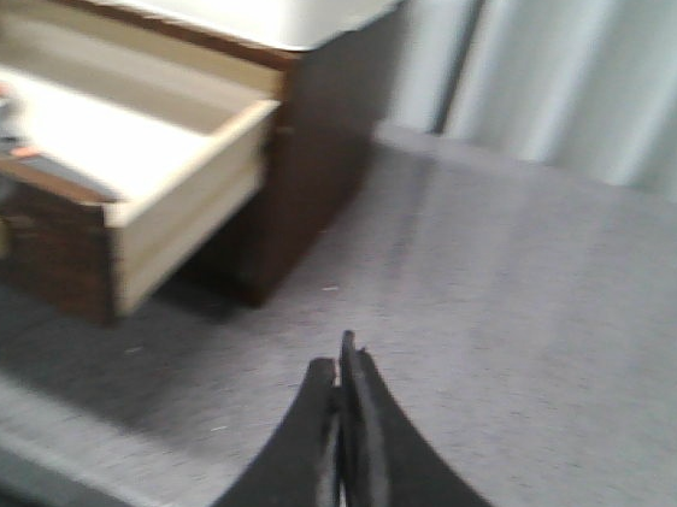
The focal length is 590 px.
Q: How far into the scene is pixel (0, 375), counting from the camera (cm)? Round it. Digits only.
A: 40
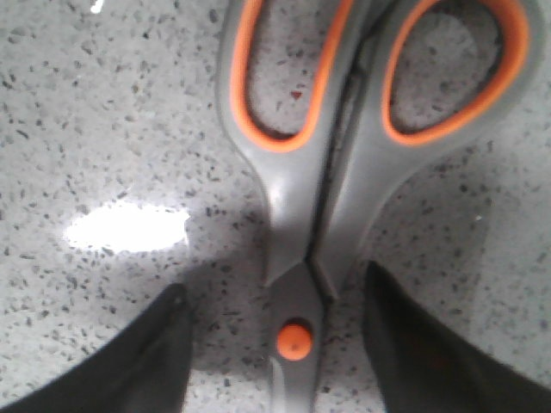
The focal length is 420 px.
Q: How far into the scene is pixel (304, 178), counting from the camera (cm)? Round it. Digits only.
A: 11
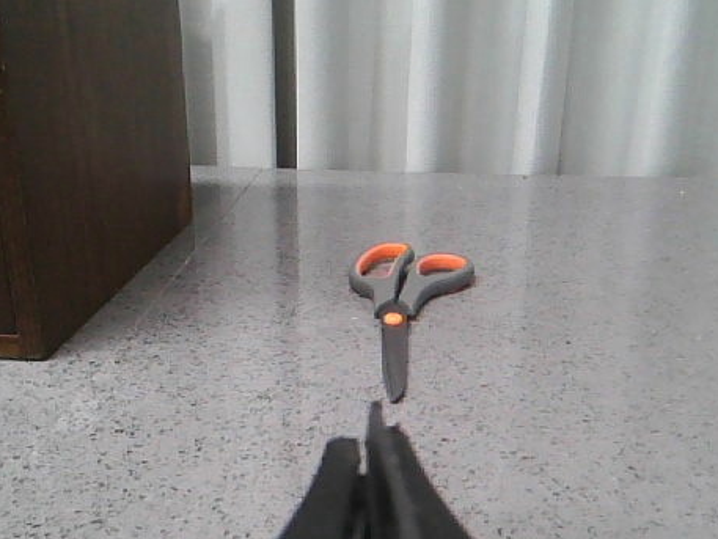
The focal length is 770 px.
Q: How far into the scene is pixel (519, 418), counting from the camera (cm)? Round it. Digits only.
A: 34
